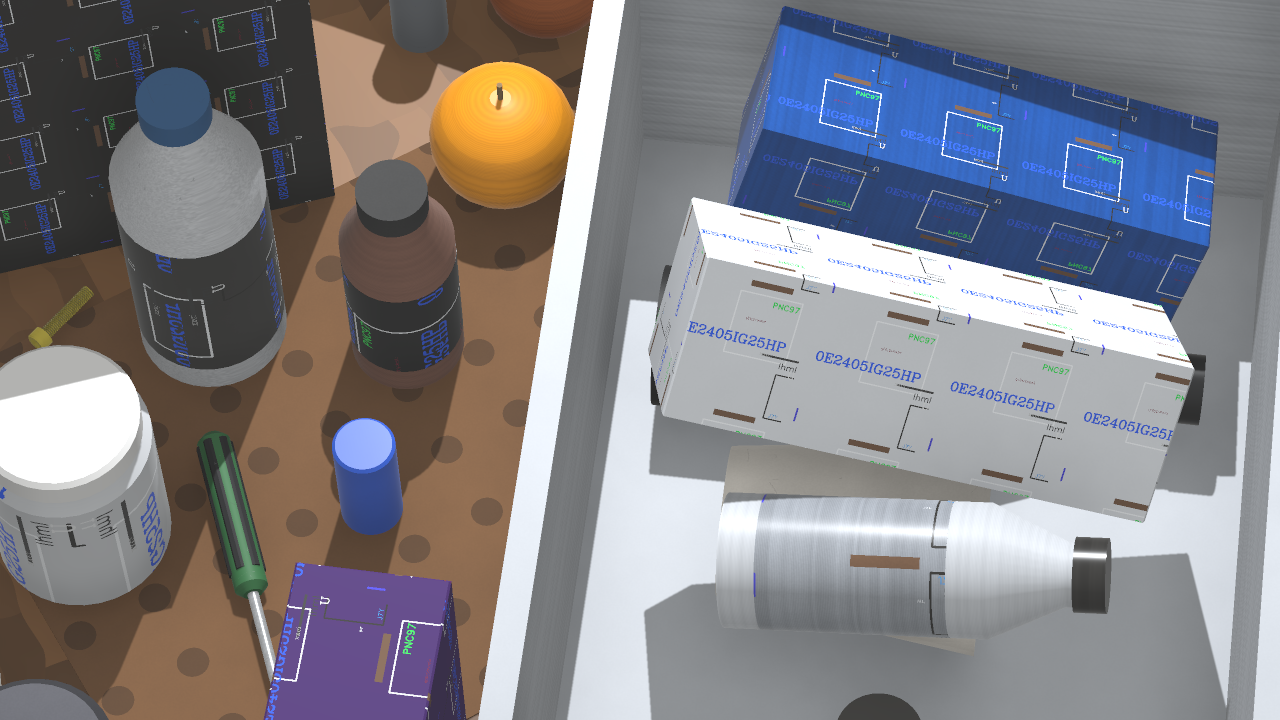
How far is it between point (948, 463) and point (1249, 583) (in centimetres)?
12.9

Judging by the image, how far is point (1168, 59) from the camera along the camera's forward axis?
1974 mm

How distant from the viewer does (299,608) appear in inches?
63.85

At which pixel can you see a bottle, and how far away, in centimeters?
[897,567], 183.1 centimeters

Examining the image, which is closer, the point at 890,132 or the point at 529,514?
the point at 529,514

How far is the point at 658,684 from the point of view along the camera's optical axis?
6.376 ft

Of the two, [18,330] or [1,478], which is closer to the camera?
[1,478]

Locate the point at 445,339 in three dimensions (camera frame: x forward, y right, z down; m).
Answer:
(1.999, -0.083, -0.009)

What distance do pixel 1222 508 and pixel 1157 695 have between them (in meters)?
0.094

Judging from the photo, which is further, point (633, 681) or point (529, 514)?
point (633, 681)

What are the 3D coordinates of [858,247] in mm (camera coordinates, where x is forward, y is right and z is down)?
(1878, 88, -45)

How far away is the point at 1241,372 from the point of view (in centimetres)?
201.4

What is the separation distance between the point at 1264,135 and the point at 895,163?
0.190 m

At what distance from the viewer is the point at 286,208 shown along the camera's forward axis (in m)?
2.068

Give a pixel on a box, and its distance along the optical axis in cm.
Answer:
(918, 361), 183.8 cm

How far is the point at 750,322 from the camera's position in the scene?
182.7cm

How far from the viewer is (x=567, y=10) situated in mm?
2075

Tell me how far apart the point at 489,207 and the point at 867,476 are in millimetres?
246

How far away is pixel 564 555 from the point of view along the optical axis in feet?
6.232
